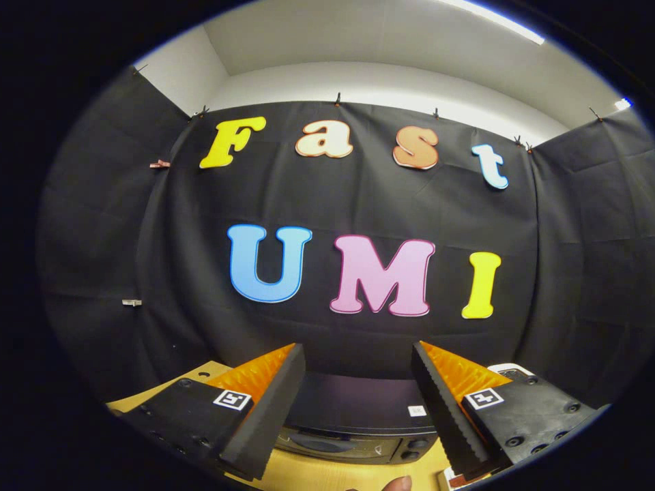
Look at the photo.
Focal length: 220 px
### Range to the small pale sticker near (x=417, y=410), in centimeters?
Around 27.7 centimeters.

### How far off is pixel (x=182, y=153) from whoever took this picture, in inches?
The depth is 37.4 inches.

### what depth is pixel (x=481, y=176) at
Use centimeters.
Estimated at 77.4 centimeters.

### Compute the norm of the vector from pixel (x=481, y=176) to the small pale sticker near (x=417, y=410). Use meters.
approx 1.011 meters

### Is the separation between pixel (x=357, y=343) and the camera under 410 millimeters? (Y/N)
N.

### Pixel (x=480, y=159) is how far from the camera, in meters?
I'd say 0.787 meters.

